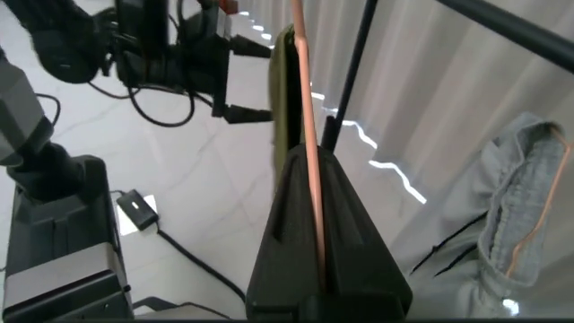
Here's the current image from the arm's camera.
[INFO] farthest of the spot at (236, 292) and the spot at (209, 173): The spot at (209, 173).
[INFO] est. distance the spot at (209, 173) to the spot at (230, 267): 0.55m.
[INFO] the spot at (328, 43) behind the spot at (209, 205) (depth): 0.31m.
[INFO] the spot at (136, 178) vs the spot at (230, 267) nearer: The spot at (230, 267).
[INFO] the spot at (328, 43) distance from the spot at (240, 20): 1.48m.
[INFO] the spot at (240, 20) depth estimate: 2.87m.
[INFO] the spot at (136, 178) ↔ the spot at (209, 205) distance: 0.43m.
